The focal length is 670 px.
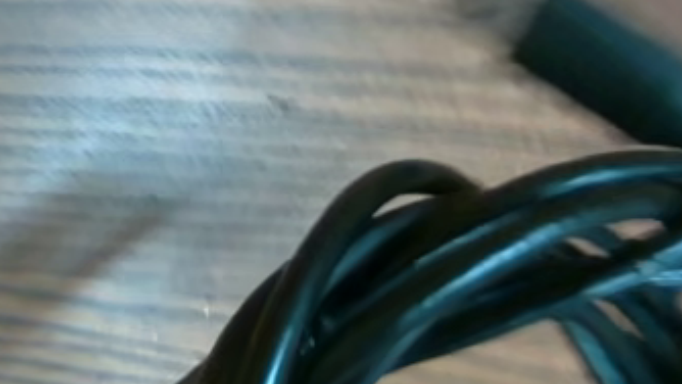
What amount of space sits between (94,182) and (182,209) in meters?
0.030

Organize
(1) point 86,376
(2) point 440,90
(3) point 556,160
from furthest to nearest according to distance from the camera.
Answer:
1. (3) point 556,160
2. (2) point 440,90
3. (1) point 86,376

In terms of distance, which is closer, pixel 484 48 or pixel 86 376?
pixel 86 376

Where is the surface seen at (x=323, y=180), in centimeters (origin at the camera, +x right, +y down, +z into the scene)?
(-0.7, -0.4, 24.4)

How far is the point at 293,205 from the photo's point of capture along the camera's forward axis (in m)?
0.238

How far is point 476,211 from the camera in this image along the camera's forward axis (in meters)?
0.094

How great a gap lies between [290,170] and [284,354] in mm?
160

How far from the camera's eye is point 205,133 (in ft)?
0.729

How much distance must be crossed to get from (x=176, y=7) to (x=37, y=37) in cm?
4.7

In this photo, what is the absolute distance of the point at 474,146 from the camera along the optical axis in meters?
0.278

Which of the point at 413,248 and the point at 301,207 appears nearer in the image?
the point at 413,248

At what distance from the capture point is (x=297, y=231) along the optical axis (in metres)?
0.239

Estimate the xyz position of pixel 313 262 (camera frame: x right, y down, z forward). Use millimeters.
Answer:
(-4, 9, 86)

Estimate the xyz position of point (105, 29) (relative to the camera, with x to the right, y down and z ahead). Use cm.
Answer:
(-7.5, -5.2, 20.6)

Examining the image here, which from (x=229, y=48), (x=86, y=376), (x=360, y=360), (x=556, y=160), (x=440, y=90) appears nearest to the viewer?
(x=360, y=360)

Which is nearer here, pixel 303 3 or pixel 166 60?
pixel 166 60

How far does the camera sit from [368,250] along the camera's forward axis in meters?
0.091

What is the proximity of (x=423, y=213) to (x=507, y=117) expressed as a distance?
0.663 feet

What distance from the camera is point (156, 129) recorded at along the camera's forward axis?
214mm

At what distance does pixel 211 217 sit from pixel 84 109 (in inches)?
2.16

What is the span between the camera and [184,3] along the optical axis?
220 millimetres

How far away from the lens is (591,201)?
3.76 inches
